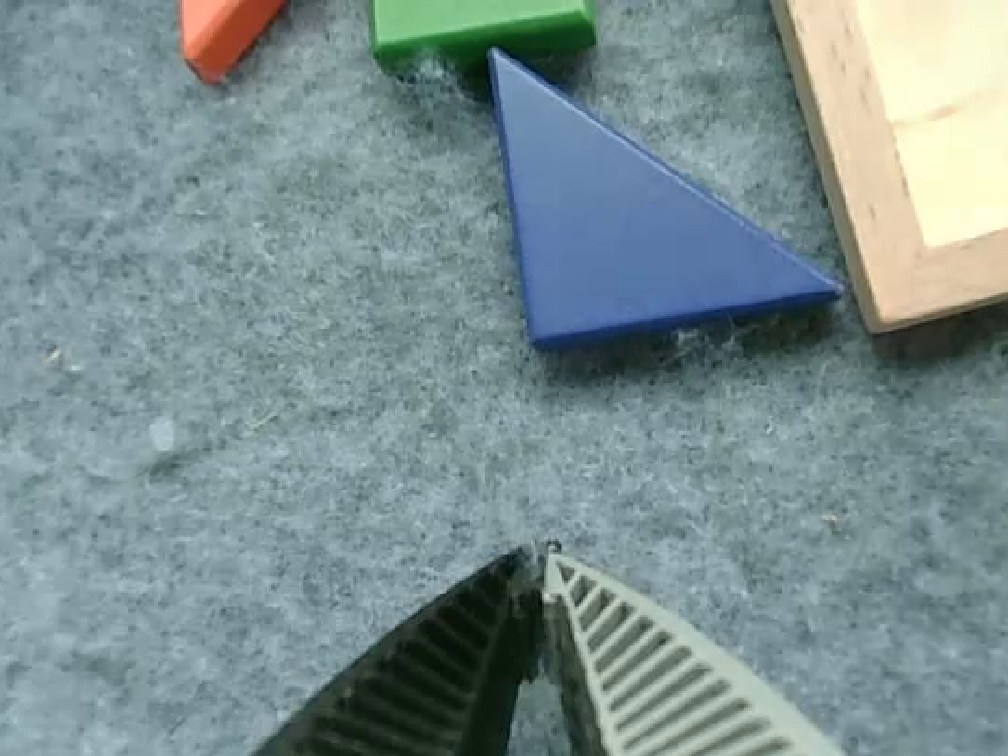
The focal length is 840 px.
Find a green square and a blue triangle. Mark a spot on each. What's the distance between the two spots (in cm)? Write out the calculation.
Green square: at (459, 28), depth ≈ 13.0 cm
Blue triangle: at (628, 249), depth ≈ 12.6 cm
Offset in the image plane ≈ 4.4 cm
Depth offset = 13.0 - 12.6 = 0.4 cm
Distance = √(offset in the image plane² + depth offset²) = √(4.4² + 0.4²) = 4.4 cm
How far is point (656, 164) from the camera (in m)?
0.13
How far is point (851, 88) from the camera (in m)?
0.13
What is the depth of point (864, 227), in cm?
12.4
